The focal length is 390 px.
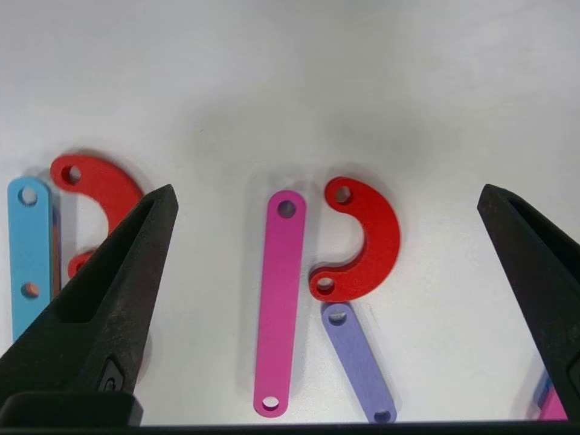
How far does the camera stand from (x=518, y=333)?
0.225 meters

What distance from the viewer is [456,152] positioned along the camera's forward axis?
0.203 meters

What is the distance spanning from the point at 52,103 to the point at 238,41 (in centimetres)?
10.1

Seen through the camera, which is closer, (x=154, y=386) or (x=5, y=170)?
(x=5, y=170)

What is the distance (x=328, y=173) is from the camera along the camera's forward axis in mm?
206

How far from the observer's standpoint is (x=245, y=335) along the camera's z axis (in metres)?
0.226

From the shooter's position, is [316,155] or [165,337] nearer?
[316,155]

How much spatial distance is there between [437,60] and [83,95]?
0.592 feet

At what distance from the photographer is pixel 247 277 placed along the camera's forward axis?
21.8cm

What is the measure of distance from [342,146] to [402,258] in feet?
0.232

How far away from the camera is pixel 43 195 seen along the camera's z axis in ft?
0.645

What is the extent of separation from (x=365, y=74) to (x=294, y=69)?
0.036 metres

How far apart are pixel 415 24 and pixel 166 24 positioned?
0.405 ft

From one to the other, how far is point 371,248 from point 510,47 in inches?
4.89

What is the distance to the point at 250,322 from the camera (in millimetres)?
224

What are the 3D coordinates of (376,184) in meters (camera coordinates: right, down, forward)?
(0.046, -0.018, 0.207)

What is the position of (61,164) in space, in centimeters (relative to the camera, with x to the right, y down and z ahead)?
(-11.4, -2.7, 19.7)

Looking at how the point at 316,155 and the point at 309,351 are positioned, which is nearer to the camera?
the point at 316,155

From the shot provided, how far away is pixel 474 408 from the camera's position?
0.772ft

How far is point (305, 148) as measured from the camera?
0.667 ft

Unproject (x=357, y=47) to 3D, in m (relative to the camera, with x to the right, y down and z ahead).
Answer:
(0.034, -0.085, 0.193)
